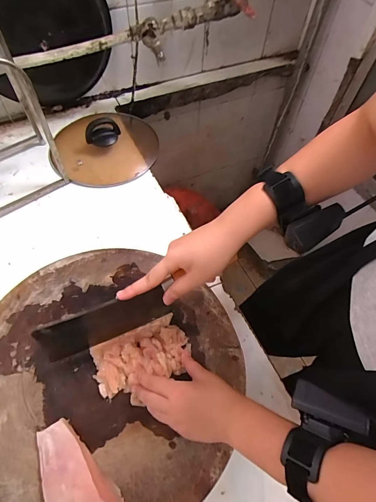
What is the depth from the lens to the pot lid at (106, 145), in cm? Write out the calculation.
Edge pixels: (56, 149), (159, 149)
Real span parallel to the image plane ≈ 23.4 cm
Span in the image = 159 − 56 = 103 px
Focal length ≈ 310 px
Distance = focal length × real span ÷ span in the image = 310 × 23.4 ÷ 103 = 70.4 cm
